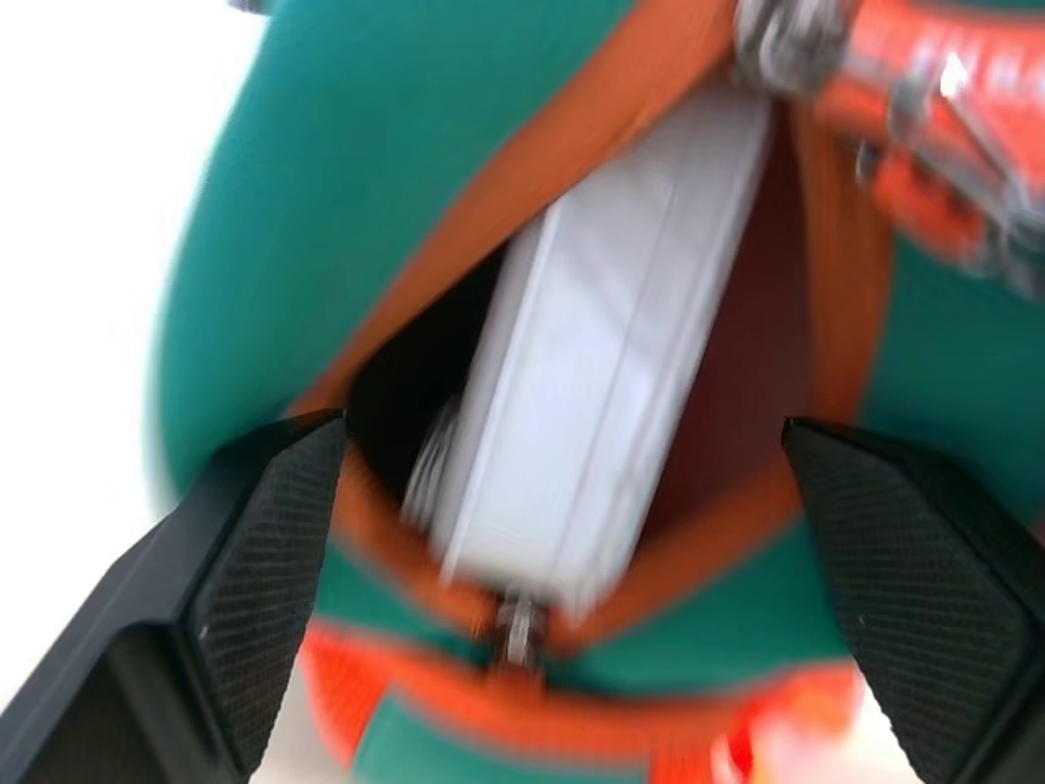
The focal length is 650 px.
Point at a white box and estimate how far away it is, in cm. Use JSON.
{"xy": [606, 345], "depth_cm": 8.3}
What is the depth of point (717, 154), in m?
0.076
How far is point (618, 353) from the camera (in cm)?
8.4
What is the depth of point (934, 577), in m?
0.067
